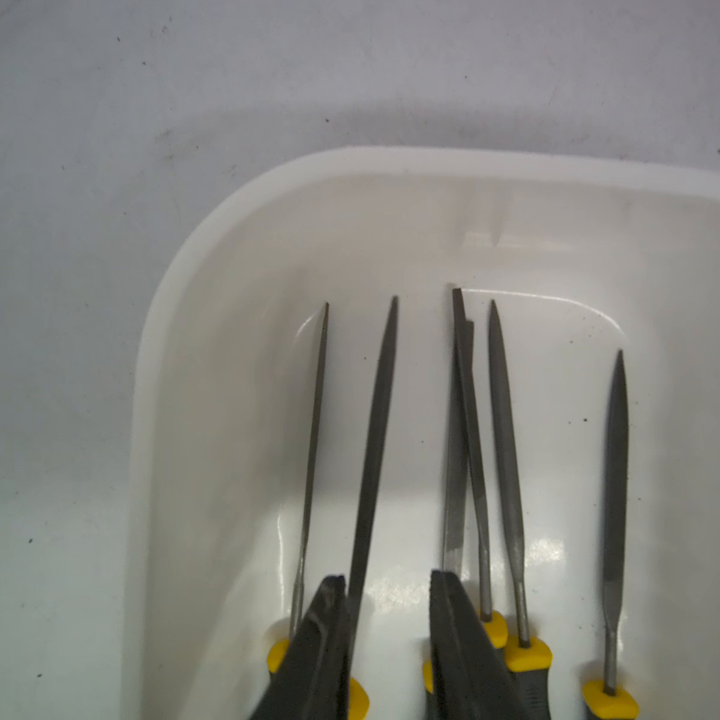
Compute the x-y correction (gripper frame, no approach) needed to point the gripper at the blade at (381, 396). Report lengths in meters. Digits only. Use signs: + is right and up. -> [0.002, 0.010]
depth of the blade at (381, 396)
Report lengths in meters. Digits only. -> 0.149
